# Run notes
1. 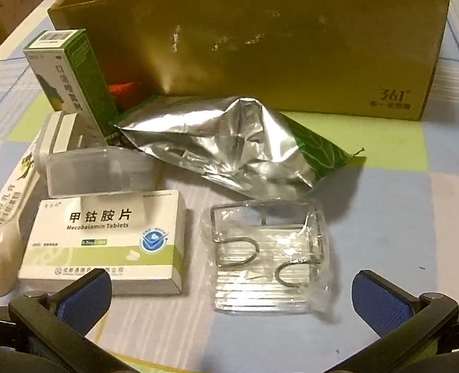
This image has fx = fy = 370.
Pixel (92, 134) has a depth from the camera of 32.1 cm.
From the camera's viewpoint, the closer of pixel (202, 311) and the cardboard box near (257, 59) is pixel (202, 311).
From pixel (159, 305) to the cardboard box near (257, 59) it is 20.2 cm.
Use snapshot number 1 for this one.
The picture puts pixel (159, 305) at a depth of 23.9 cm.
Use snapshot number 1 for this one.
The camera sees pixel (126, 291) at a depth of 23.7 cm.
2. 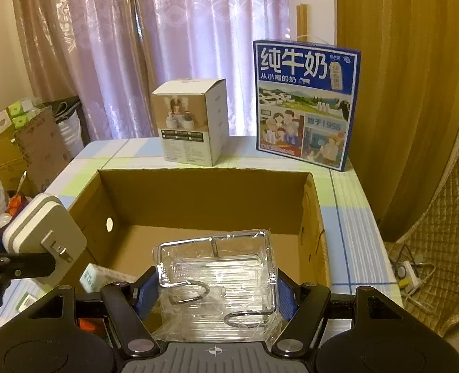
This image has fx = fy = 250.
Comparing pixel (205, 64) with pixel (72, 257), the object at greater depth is pixel (205, 64).
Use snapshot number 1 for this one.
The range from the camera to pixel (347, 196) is 27.0 cm.
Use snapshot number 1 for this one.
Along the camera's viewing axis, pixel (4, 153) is 36.0 cm out.
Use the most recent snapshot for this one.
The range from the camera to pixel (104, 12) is 110.9 cm.
